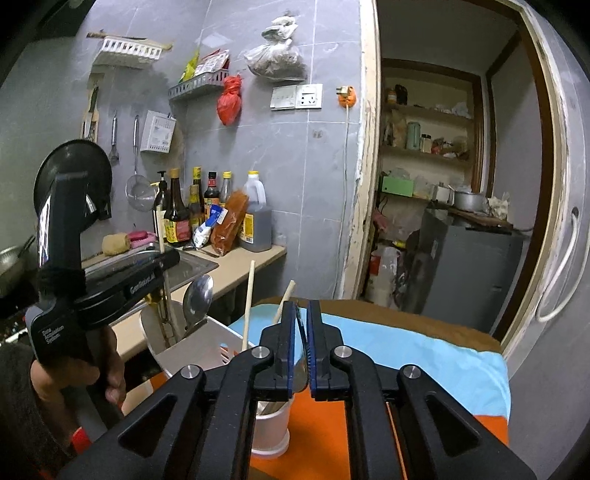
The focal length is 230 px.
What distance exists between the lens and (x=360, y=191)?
63.5 centimetres

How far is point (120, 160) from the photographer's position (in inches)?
23.24

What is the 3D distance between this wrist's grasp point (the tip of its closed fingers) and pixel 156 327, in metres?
0.184

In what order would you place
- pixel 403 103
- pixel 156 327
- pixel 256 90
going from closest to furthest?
pixel 156 327 < pixel 256 90 < pixel 403 103

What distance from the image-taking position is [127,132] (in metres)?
0.579

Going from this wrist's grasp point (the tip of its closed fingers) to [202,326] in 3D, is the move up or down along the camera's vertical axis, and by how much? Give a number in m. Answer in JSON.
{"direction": "down", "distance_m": 0.043}

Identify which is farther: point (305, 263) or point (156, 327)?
point (305, 263)

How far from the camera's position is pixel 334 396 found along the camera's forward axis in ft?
0.215

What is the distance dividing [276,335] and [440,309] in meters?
1.158

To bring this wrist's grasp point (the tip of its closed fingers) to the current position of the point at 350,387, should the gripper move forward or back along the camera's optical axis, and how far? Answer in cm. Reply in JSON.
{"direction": "back", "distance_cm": 6.6}

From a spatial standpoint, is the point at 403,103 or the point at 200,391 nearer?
the point at 200,391

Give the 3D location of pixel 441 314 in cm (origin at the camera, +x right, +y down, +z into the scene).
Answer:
(73.8, 33.2, 95.3)

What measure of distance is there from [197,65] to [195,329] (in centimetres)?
95.4

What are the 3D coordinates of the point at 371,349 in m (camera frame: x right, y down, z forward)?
(0.121, 0.162, 0.326)

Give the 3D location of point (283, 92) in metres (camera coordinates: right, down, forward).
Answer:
(-0.043, -0.502, 0.603)

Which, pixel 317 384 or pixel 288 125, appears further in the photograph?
pixel 288 125

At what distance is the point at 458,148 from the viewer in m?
1.386

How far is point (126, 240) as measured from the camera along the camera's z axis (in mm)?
615

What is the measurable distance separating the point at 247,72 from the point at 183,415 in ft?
3.018

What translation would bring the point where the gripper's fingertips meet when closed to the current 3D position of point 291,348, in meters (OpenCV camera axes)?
(-0.003, 0.002, -0.046)

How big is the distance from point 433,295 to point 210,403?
1138 millimetres

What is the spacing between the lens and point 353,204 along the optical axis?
64.9cm

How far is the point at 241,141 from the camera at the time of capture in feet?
2.395

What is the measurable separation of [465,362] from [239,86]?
0.981 meters

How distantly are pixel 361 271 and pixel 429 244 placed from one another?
601 millimetres

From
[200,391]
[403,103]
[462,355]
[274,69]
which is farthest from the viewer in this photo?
[403,103]

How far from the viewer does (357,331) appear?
369 millimetres
